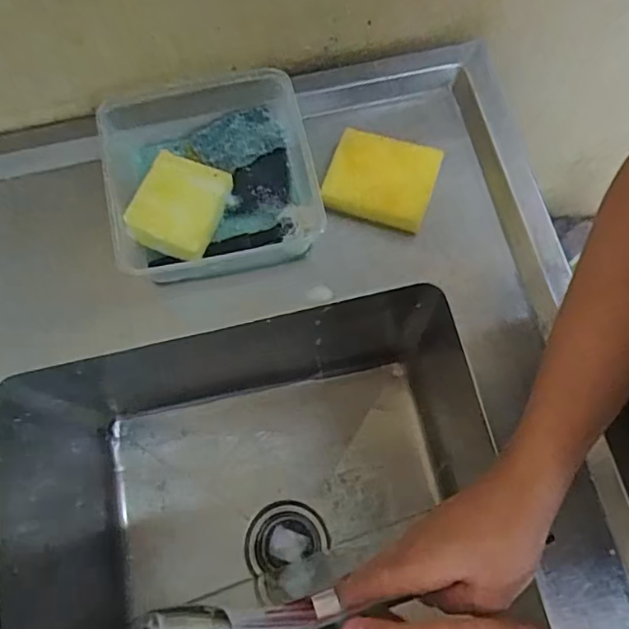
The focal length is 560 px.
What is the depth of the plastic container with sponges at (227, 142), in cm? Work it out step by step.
Edges: (105, 196), (311, 157)
Physical size: about 20.8 cm
Apparent size = sqrt((311 - 105)^2 + (196 - 157)^2) = 210 px
Distance = focal length * physical size / apparent size = 560 * 20.8 / 210 = 55.5 cm
